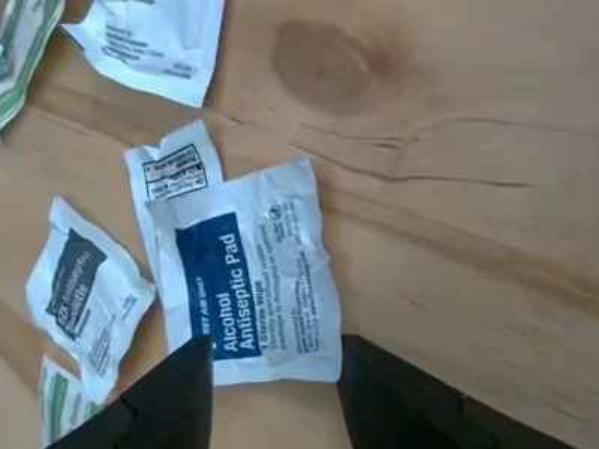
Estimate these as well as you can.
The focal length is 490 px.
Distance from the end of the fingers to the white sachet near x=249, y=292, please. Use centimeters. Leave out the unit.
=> 1.8
